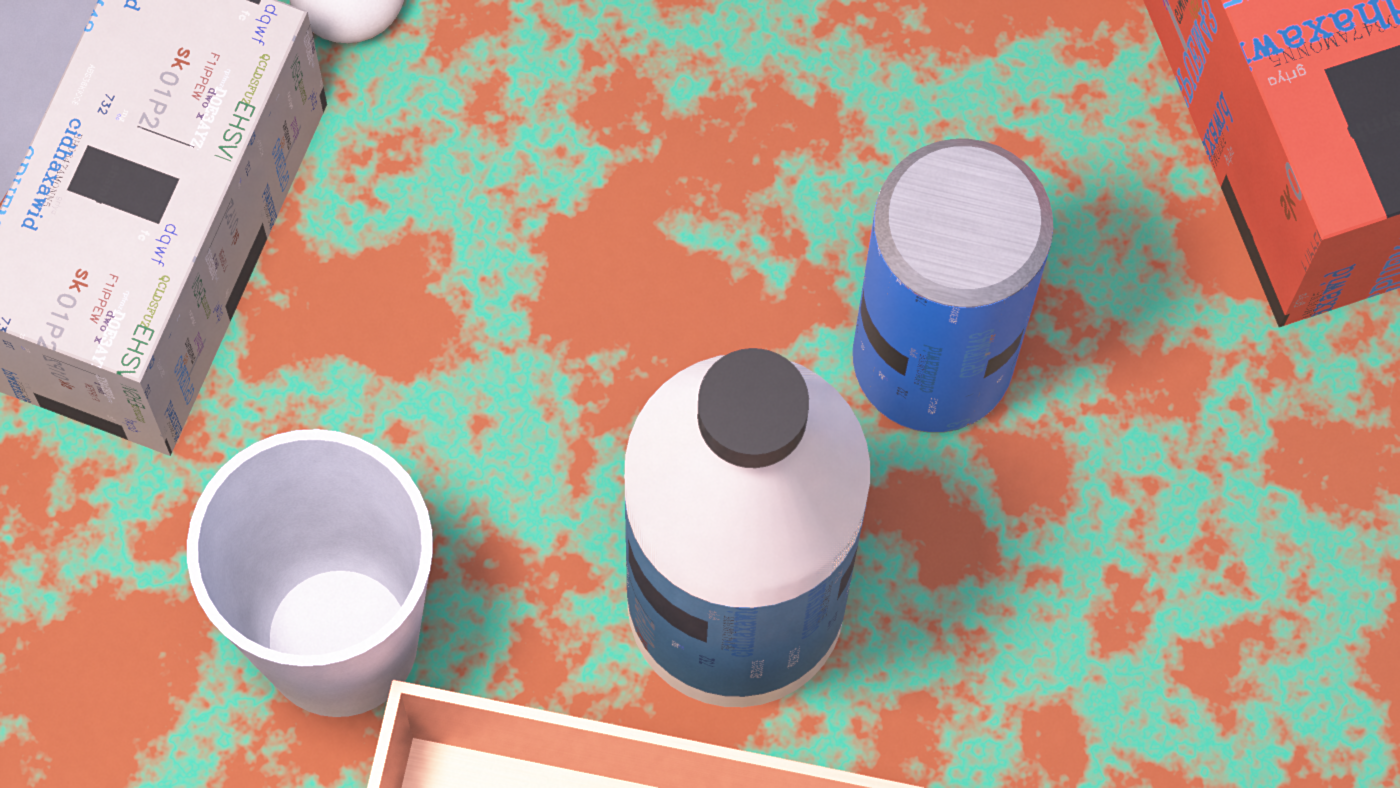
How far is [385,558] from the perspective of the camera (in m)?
1.195

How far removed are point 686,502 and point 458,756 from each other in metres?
0.185

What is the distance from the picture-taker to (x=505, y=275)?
4.127 ft

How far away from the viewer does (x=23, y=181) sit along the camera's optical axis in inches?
46.49

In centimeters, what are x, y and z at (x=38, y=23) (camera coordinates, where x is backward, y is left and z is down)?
(-199.4, 34.6, -19.4)

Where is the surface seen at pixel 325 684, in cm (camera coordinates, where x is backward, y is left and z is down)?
(-114.0, 11.2, 8.7)

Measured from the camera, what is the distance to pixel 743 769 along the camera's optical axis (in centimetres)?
115.2

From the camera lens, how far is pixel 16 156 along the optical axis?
197.1cm

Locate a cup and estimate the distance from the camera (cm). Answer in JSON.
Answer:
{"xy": [315, 566], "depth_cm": 121.5}

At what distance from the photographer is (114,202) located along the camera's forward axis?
1.179 meters

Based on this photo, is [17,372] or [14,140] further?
[14,140]

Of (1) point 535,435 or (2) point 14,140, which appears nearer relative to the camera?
(1) point 535,435

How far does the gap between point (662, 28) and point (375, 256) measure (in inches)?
4.93

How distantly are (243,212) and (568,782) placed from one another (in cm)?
20.9

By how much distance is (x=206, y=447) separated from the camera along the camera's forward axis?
1238 millimetres

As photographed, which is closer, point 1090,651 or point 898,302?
point 898,302

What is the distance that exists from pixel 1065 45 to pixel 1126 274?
8.4 centimetres

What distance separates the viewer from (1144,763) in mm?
1211
